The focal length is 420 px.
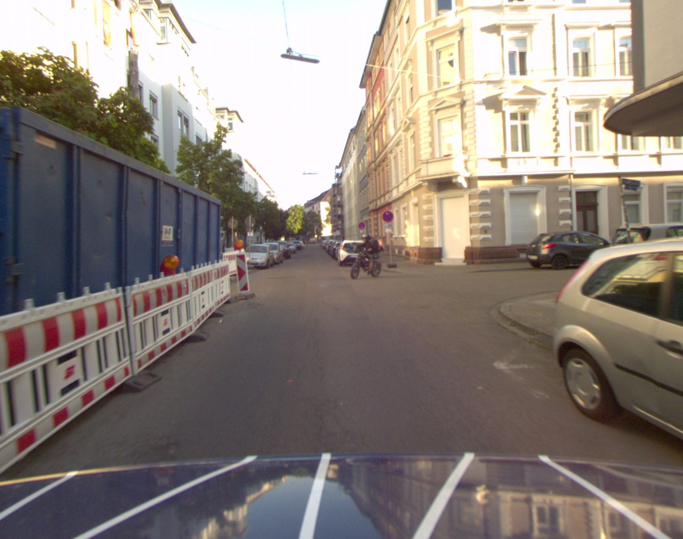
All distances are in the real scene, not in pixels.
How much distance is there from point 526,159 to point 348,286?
1180 centimetres

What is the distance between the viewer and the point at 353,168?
195 feet

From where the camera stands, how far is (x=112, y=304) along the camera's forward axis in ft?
14.5

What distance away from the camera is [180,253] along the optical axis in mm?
6911

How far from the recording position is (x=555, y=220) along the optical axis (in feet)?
65.3

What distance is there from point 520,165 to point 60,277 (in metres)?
19.8

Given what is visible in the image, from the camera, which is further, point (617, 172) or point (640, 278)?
point (617, 172)

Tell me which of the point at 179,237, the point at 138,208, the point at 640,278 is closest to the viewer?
the point at 640,278

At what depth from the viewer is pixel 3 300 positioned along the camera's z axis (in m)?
2.94

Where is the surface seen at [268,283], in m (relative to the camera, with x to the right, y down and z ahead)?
(-2.92, 0.51, 16.75)

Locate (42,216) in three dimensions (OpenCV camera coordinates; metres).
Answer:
(-2.48, -0.44, 3.38)

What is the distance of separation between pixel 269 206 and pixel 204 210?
1774 inches

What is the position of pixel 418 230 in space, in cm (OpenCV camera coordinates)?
(445, -229, 2464)

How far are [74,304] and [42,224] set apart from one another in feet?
2.81

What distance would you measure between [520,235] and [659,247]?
982cm

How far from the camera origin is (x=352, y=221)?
217 ft

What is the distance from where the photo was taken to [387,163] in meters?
32.7

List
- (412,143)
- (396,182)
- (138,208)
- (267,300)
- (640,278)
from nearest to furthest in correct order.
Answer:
(640,278) < (138,208) < (267,300) < (412,143) < (396,182)

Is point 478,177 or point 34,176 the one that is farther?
point 478,177

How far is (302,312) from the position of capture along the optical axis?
9.54 m

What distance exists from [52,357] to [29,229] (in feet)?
3.43

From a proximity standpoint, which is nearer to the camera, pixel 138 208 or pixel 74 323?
pixel 74 323

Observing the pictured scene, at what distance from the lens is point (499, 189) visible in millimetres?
19636
